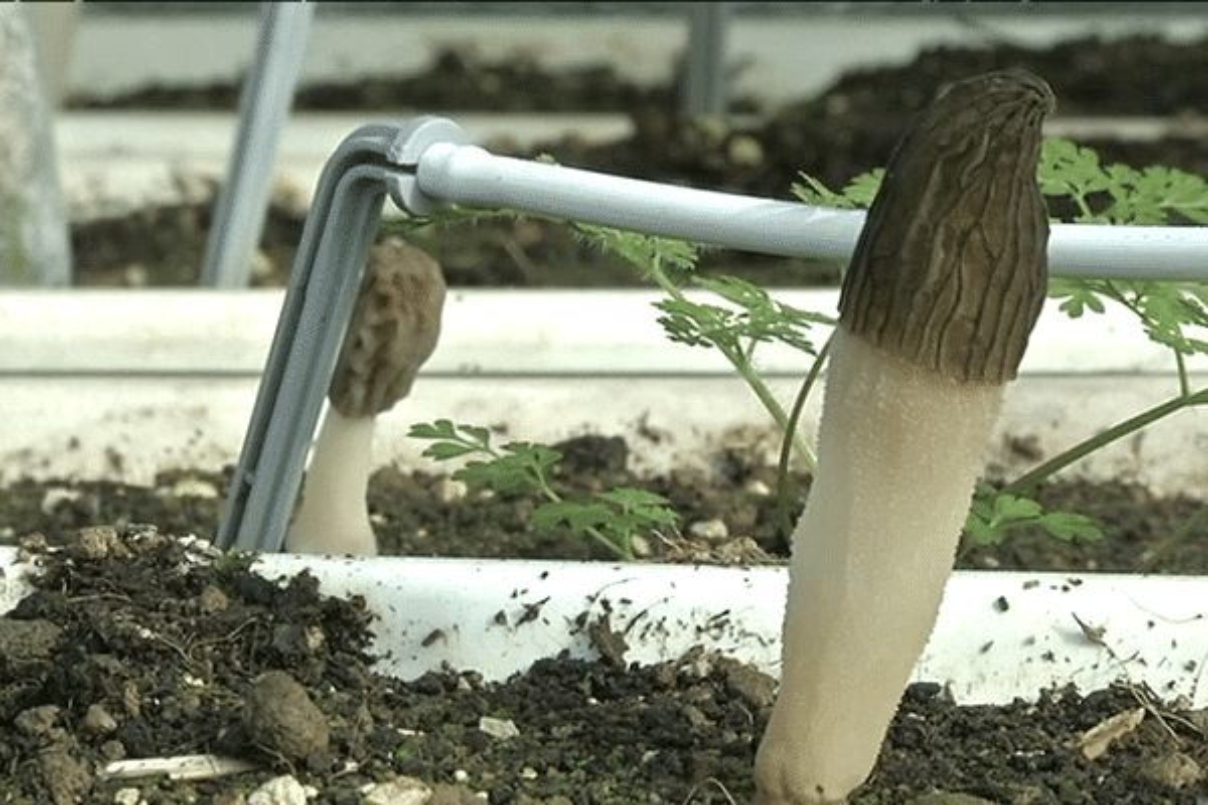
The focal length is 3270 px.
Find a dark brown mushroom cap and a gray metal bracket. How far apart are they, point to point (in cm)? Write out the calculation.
Dark brown mushroom cap: at (957, 236), depth ≈ 57.6 cm
Gray metal bracket: at (315, 325), depth ≈ 72.1 cm
Difference in the image plane ≈ 12.7 cm
Depth difference = 72.1 - 57.6 = 14.5 cm
Total distance = √(difference in the image plane² + depth difference²) = √(12.7² + 14.5²) = 19.3 cm
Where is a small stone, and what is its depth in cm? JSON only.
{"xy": [284, 717], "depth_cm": 64.5}
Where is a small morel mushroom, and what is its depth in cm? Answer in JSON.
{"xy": [367, 393], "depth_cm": 82.5}
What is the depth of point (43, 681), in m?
0.682
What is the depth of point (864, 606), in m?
0.607
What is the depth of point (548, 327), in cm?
98.4
